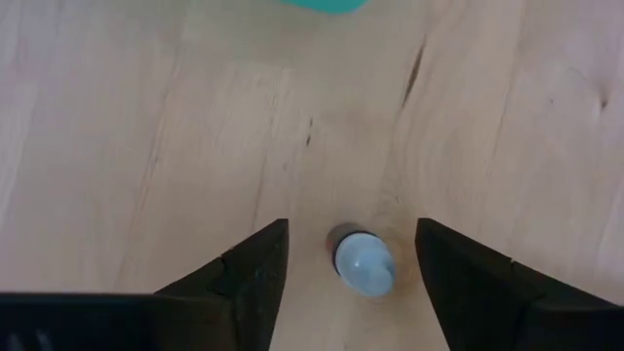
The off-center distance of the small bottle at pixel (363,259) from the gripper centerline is 6 mm right.
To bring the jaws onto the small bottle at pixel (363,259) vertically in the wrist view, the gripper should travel 5 mm down.
